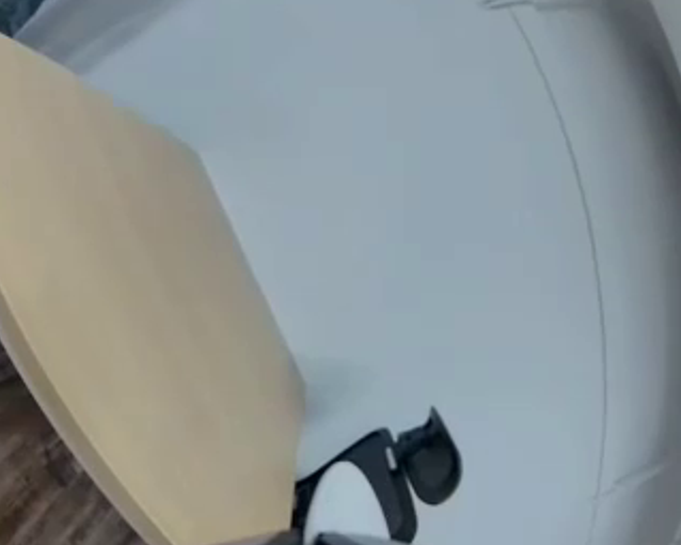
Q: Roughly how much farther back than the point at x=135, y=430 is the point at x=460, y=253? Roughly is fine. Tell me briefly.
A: The gap is 96 centimeters.
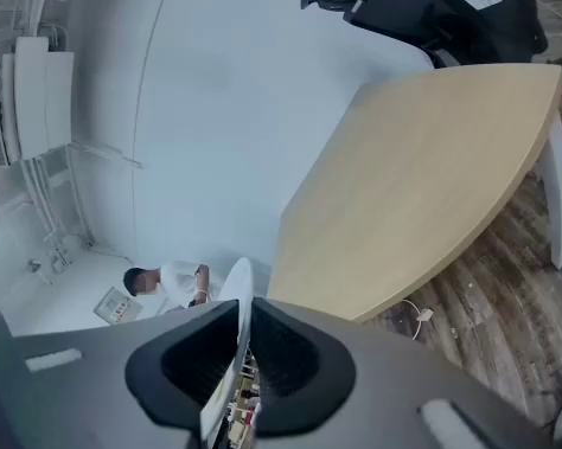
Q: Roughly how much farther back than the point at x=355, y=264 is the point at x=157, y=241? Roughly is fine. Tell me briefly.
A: The gap is 130 centimeters.
